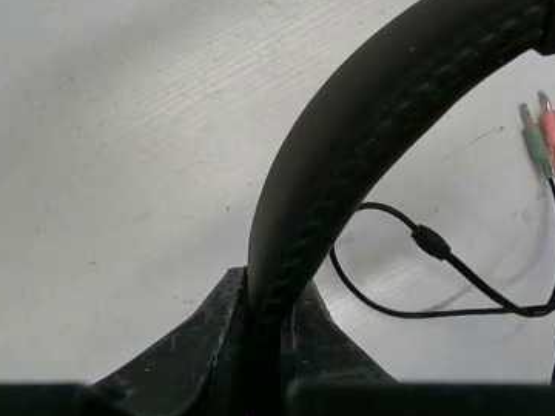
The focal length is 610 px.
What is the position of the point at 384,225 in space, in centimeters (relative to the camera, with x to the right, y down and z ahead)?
(6.3, 1.0, 35.3)

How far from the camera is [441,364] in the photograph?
364 millimetres

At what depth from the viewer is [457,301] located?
362 mm

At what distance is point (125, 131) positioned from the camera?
1.088 feet

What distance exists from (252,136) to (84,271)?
119mm

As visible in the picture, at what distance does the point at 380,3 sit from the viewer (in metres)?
0.344

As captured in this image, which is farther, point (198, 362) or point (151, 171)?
point (151, 171)

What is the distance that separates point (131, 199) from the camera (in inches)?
13.16

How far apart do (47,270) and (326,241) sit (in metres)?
0.266

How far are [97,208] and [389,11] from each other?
7.78 inches

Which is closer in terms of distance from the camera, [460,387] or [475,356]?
[460,387]

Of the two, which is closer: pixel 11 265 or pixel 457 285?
pixel 11 265

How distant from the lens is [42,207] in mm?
328

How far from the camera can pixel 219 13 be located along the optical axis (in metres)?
0.334

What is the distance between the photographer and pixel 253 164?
0.342m

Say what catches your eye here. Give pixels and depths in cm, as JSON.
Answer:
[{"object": "padded headband", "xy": [383, 96], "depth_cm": 9.5}]

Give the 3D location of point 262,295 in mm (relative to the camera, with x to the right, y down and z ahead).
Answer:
(-3, 15, 107)

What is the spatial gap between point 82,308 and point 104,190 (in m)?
0.067
